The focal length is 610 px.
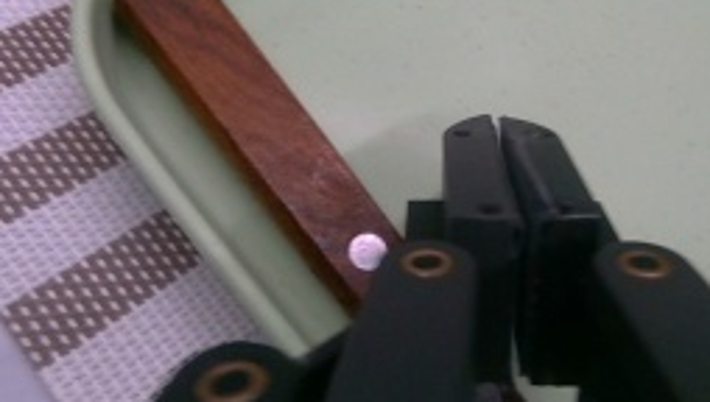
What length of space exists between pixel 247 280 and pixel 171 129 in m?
0.034

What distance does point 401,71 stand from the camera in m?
0.122

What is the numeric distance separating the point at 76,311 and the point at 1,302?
11mm

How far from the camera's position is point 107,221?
4.13 inches

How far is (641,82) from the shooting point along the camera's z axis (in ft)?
0.429

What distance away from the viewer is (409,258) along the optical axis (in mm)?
72

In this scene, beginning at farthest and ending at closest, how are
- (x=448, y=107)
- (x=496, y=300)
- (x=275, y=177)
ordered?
(x=448, y=107)
(x=275, y=177)
(x=496, y=300)

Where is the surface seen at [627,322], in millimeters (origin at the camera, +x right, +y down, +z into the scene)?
(27, 12, 59)

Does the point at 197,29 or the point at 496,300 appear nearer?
the point at 496,300

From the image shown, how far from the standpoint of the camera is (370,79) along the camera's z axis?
0.395ft

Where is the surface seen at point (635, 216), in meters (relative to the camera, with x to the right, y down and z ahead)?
(0.057, 0.003, 0.118)

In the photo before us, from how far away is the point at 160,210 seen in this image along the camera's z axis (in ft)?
0.351

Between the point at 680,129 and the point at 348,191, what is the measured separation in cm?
8.1

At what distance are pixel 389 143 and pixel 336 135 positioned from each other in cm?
1.0

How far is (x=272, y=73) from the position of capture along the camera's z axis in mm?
104

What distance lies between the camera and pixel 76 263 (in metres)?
0.102

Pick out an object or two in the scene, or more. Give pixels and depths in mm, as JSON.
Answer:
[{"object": "brown wooden handle", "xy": [247, 118], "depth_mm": 101}]
